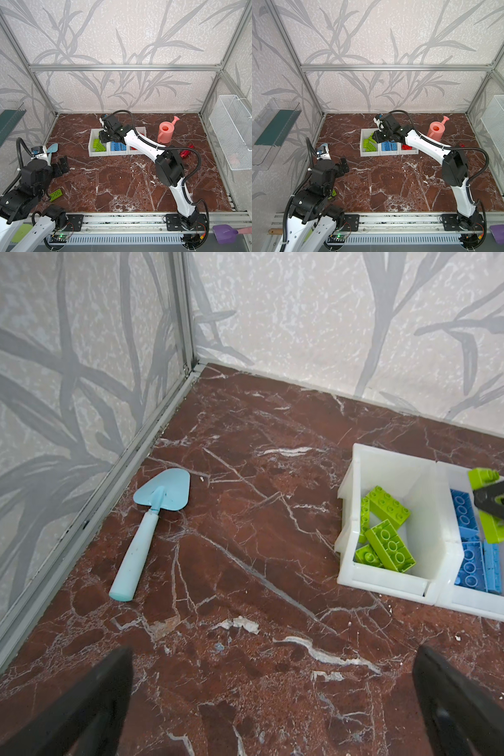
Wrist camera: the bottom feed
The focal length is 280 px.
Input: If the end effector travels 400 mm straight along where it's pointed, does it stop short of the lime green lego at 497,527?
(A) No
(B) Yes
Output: A
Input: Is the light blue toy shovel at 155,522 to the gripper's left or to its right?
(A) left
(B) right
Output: A
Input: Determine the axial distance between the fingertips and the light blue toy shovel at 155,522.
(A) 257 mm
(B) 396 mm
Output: A
